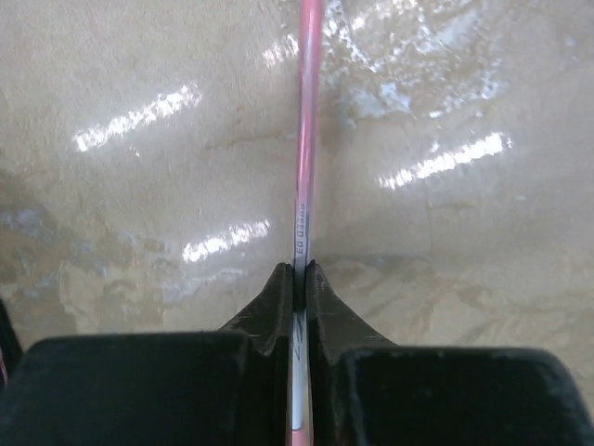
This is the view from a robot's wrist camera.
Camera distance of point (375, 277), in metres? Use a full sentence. The estimated depth of point (375, 277) from the camera is 0.165 metres.
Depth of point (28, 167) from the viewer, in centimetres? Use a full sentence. From the viewpoint of this photo, point (28, 167) is 15.6 centimetres away.
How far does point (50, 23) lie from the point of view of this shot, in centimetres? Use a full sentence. Looking through the camera, point (50, 23) is about 13.6 centimetres away.
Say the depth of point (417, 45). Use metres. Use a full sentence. The z-distance from the camera to point (417, 45) is 0.131 metres.
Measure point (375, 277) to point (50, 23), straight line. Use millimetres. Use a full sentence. From point (375, 277) to point (50, 23) it is 164 millimetres.
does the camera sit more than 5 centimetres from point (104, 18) yes
